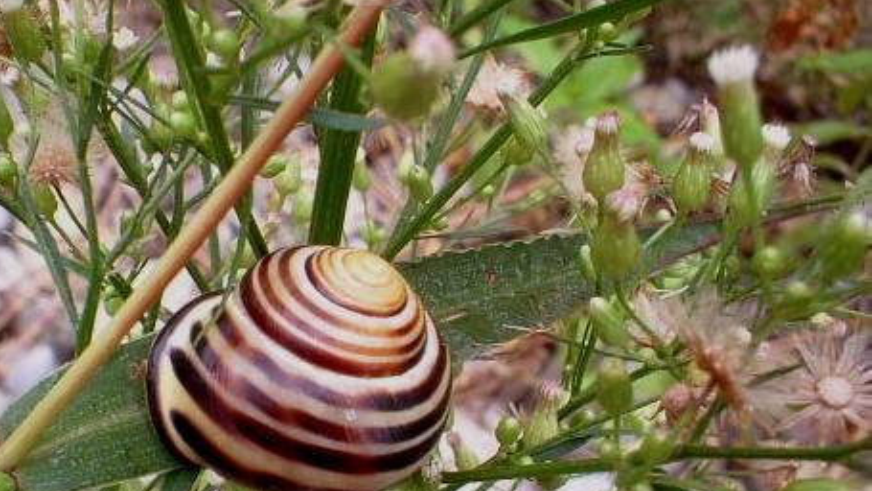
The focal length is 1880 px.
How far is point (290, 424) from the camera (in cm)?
13.2
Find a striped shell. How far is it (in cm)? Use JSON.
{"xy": [305, 376], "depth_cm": 13.2}
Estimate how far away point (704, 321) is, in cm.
13.2
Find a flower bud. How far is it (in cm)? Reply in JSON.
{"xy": [738, 102], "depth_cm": 13.1}
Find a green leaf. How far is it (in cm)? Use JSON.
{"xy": [445, 288], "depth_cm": 14.8}
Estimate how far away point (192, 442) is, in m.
0.136
